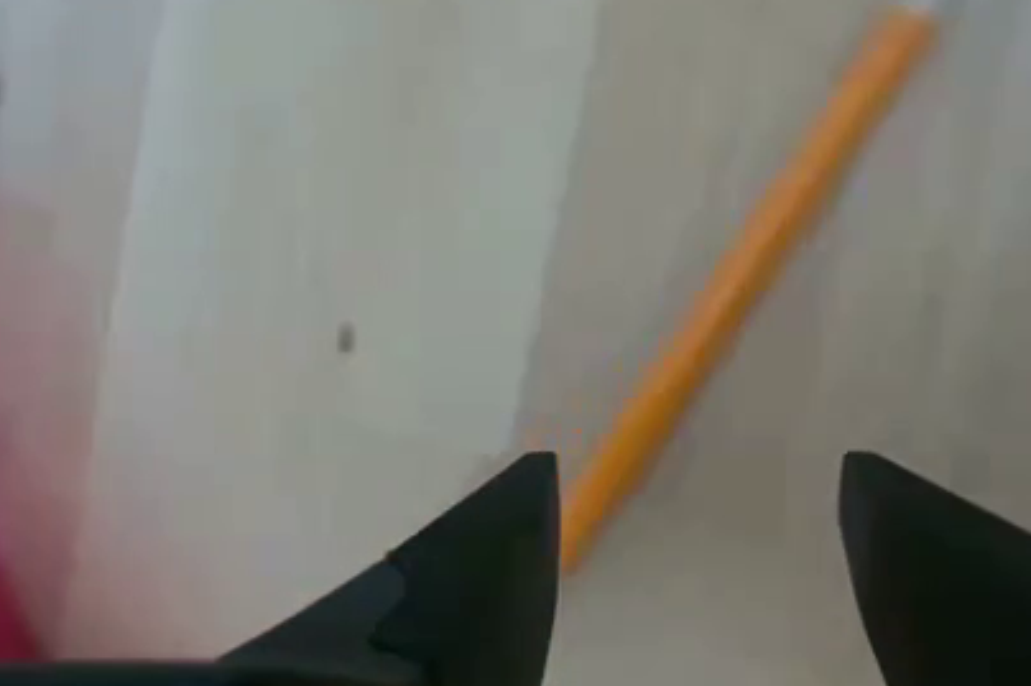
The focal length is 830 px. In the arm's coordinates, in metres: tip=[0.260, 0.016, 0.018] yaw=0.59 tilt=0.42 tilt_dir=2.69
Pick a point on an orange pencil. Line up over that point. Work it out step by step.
Orange pencil: at (897, 47)
Spot straight below the gripper: (730, 464)
Error right in the image ≈ 0.028 m
Error up in the image ≈ 0.068 m
Image right, in the arm's axes = (cos(yaw), sin(yaw)) = (cos(0.59), sin(0.59)) = (0.831, 0.556)
Image up, in the arm's axes = (-sin(yaw), cos(yaw)) = (-0.556, 0.831)
Move = error right × image right + error up × image up = 0.028 × (0.831, 0.556) + 0.068 × (-0.556, 0.831) = (-0.015, 0.072) m
Target = tip + move = (0.260, 0.016) + (-0.015, 0.072) = (0.245, 0.088) m
Distance to move = √((-0.015)² + 0.072²) = 0.074 m
Lined up before moving (within 0.02 m)? 0.074 ≥ 0.02, so no
